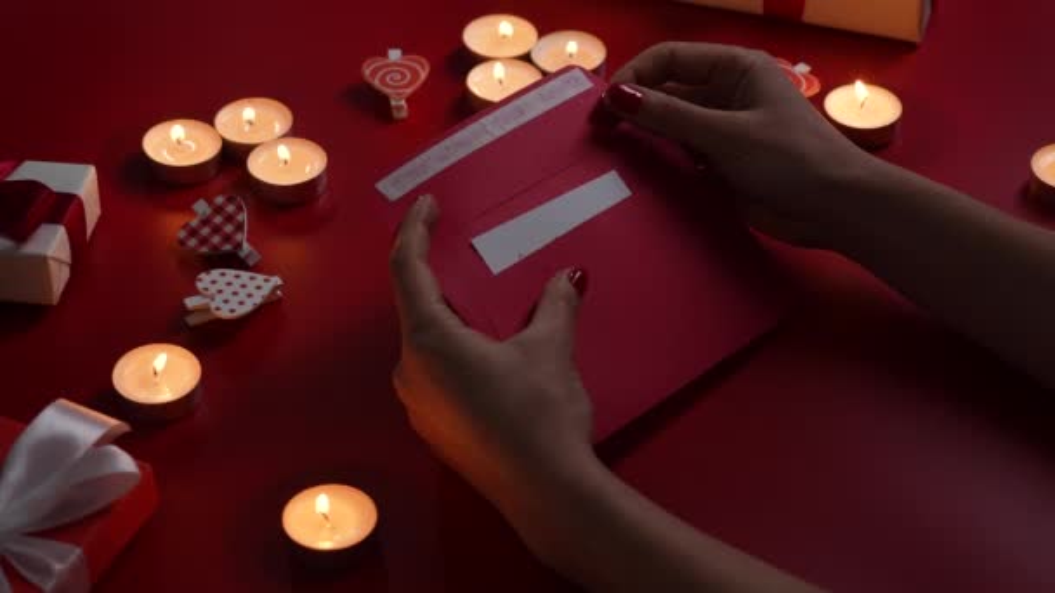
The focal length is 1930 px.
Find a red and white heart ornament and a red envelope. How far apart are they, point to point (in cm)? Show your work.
Red and white heart ornament: pixel (229, 295), depth ≈ 85.3 cm
Red envelope: pixel (622, 250), depth ≈ 81.6 cm
Gap across the image ≈ 17.3 cm
Depth gap = 85.3 - 81.6 = 3.7 cm
Straight-line distance = √(gap across the image² + depth gap²) = √(17.3² + 3.7²) = 17.7 cm
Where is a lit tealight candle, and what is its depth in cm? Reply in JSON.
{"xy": [330, 517], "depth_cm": 77.7}
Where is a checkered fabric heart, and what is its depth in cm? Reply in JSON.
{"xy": [219, 229], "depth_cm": 87.9}
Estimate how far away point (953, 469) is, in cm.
79.5
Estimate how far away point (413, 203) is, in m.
0.797
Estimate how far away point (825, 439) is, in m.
0.805
